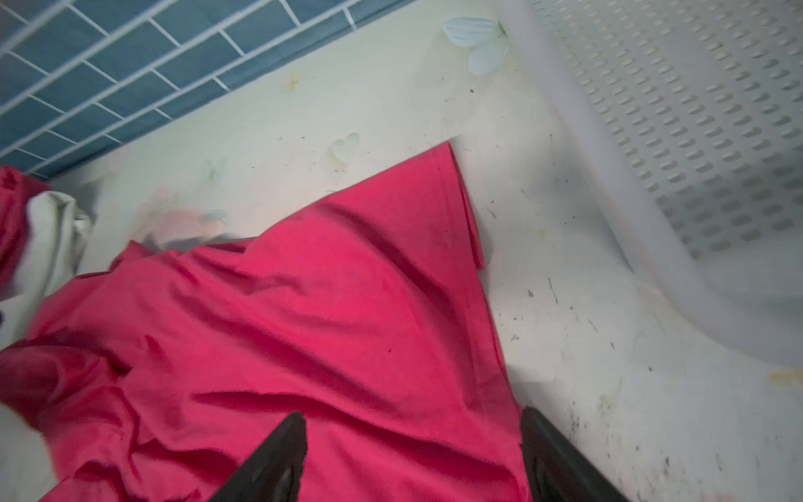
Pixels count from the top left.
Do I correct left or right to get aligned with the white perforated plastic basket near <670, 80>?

right

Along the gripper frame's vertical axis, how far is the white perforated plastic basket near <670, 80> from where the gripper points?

up by 106 millimeters

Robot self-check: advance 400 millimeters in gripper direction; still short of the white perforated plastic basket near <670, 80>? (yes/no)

no

